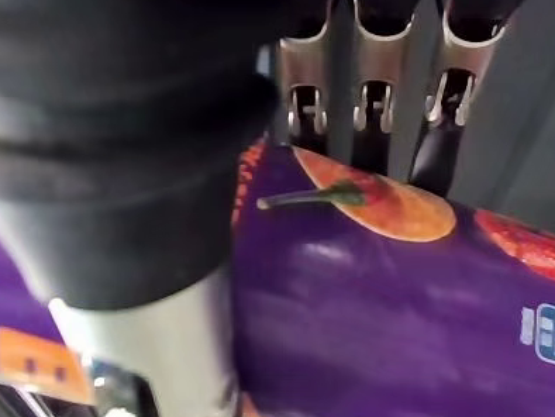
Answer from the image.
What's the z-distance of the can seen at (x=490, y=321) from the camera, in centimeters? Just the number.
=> 9.2
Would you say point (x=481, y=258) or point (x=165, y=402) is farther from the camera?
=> point (x=481, y=258)
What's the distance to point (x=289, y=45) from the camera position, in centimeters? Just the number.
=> 11.5
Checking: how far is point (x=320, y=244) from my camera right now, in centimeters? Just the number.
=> 9.3
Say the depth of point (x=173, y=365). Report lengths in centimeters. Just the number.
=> 7.2
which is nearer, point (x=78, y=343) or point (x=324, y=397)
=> point (x=78, y=343)
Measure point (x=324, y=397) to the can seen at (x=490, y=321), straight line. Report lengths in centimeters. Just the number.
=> 3.9
